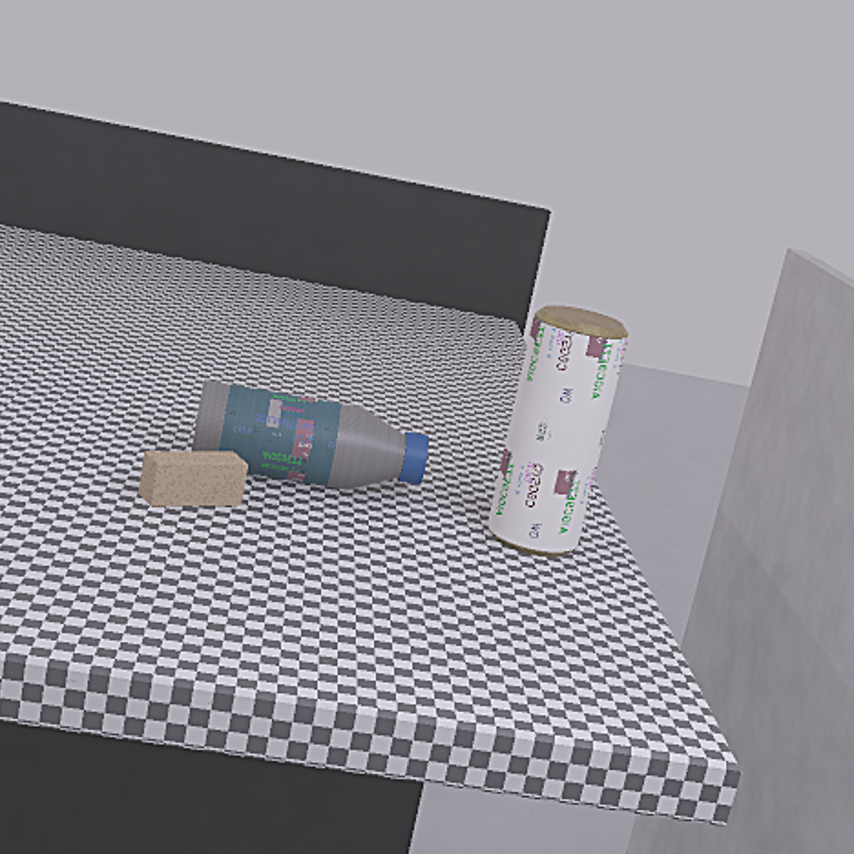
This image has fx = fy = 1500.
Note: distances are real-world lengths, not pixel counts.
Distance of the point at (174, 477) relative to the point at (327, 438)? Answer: 4 inches.
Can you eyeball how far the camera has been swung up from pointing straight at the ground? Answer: 74 deg.
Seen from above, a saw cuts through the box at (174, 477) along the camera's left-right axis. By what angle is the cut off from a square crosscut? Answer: 55 deg.
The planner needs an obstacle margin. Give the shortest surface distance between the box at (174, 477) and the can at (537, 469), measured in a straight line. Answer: 6 inches.
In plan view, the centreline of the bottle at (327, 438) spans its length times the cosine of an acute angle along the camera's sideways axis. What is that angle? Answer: 4 deg.
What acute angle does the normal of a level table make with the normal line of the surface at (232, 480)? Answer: 90 deg.
